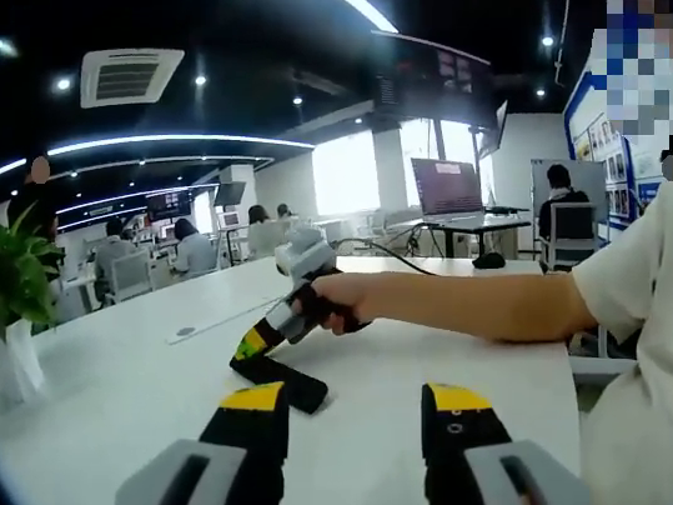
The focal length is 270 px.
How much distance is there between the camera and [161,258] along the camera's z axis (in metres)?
2.693

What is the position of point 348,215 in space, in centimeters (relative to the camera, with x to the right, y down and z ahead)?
(25.0, -74.8, 531.3)

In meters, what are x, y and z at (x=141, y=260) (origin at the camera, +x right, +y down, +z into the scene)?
(-1.888, 0.039, 2.035)

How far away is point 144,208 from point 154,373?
6.946 metres

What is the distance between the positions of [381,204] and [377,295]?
4902 millimetres

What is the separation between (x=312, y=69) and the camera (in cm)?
291.1

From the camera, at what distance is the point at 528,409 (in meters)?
0.159

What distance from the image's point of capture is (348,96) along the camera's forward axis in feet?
12.661

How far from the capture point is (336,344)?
1.171ft

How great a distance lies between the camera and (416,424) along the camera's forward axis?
0.609ft

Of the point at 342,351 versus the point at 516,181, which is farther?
the point at 516,181

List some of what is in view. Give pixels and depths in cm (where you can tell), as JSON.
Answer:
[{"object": "table", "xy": [121, 406]}, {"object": "slim matte-black remote", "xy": [304, 390], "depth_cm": 24.1}]

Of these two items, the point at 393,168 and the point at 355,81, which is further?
the point at 393,168

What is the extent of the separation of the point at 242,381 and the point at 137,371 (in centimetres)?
19.9

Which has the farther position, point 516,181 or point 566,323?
point 516,181

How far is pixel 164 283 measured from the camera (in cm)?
250.2

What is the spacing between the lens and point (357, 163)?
5204mm

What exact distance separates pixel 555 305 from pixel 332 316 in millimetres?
287
